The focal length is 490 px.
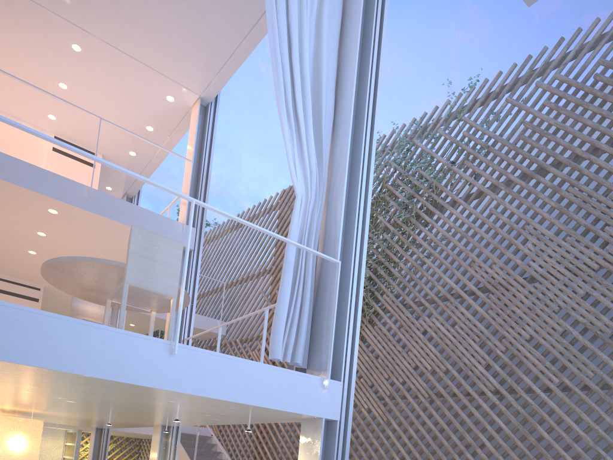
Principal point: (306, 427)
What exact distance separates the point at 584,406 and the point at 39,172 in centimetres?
434

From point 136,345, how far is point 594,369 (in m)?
2.66

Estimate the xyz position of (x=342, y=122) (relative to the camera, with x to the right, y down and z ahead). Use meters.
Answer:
(0.16, -1.35, 2.18)

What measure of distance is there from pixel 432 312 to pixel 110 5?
2892mm

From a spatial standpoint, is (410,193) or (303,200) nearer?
(303,200)

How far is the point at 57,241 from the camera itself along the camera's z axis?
3.76 metres

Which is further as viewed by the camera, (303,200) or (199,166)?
(199,166)

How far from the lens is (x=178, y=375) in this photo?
5.43 feet

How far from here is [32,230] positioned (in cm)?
360

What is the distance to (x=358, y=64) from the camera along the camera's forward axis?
2262 millimetres

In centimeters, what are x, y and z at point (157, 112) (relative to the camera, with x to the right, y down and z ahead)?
(-119, -253, 395)

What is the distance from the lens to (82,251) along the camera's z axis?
3902mm

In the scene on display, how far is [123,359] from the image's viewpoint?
155 centimetres

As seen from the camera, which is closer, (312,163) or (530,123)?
(312,163)

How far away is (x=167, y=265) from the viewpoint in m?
1.79

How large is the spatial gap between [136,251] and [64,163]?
11.6 ft

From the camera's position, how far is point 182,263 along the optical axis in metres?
3.71

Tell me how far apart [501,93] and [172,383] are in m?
3.69

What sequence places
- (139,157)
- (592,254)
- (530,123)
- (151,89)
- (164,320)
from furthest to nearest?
(164,320) → (139,157) → (151,89) → (530,123) → (592,254)

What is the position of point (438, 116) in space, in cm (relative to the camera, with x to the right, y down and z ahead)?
(111, -261, 413)

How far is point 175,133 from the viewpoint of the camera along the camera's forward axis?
418 cm

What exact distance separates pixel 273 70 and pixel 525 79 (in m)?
2.58

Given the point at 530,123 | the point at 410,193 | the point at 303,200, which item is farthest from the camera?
the point at 410,193
